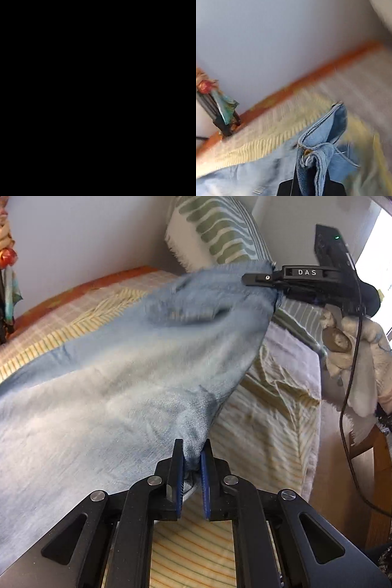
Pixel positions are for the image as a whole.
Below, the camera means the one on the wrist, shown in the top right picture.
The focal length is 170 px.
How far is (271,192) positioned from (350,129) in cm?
17.9

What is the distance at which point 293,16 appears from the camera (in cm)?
45.3

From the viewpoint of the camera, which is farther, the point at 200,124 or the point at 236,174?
the point at 200,124

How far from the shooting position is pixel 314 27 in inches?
18.87

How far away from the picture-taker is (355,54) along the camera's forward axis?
51.3 cm

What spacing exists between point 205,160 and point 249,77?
306 millimetres

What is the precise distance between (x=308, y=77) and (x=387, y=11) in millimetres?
315

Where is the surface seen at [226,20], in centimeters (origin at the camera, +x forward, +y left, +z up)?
(42.0, 19.0, 22.7)

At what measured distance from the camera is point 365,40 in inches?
20.49

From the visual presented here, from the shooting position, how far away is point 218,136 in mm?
551

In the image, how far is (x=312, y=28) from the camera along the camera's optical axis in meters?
0.48

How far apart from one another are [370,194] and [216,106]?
459 mm

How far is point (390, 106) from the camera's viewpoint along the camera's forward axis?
290mm

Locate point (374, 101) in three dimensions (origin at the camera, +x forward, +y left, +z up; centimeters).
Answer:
(32.2, -16.4, -0.2)

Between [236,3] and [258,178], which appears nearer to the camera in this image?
[258,178]

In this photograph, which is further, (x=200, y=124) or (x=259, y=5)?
(x=200, y=124)

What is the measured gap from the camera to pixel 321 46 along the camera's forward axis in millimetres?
515
